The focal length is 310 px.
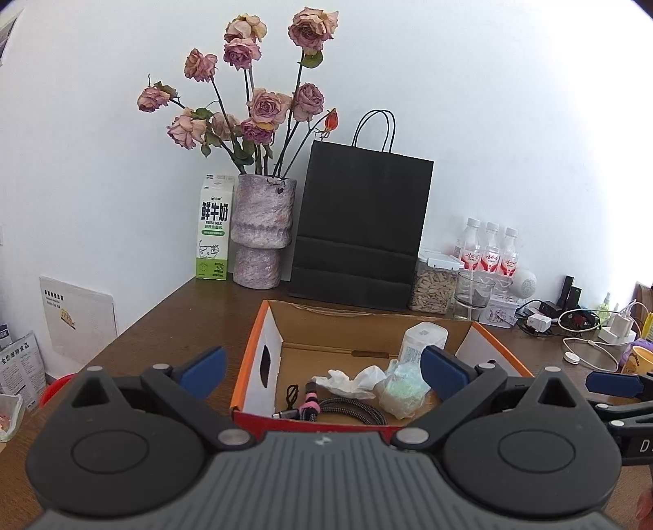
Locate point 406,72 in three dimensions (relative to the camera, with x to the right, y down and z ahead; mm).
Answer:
(200, -485, 603)

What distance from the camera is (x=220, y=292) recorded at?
595mm

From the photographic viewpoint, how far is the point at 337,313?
0.422 m

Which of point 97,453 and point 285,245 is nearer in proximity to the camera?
point 97,453

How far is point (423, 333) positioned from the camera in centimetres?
35.1

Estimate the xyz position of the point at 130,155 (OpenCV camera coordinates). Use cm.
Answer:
(-53.1, -32.1, 66.8)

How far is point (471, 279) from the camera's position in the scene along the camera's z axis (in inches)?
23.92

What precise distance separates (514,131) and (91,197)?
121.2 centimetres

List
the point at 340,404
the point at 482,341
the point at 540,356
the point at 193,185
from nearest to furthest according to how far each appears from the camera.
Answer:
1. the point at 340,404
2. the point at 482,341
3. the point at 540,356
4. the point at 193,185

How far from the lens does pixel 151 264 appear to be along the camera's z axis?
2.454 ft

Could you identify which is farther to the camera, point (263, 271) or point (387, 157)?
point (263, 271)

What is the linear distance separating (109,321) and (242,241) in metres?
0.607

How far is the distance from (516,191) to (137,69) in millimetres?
1101

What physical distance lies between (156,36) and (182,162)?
0.428 m

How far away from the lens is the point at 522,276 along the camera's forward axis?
676mm

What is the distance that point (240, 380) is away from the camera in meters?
0.235

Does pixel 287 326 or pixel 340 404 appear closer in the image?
pixel 340 404

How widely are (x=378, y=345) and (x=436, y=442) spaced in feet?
1.291

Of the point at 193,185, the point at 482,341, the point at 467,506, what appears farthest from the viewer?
the point at 193,185

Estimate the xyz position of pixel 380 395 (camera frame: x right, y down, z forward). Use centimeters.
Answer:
(6.1, 13.2, 30.6)

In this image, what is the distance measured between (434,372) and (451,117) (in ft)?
2.334

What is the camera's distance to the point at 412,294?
64.3 centimetres

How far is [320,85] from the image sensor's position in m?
0.621
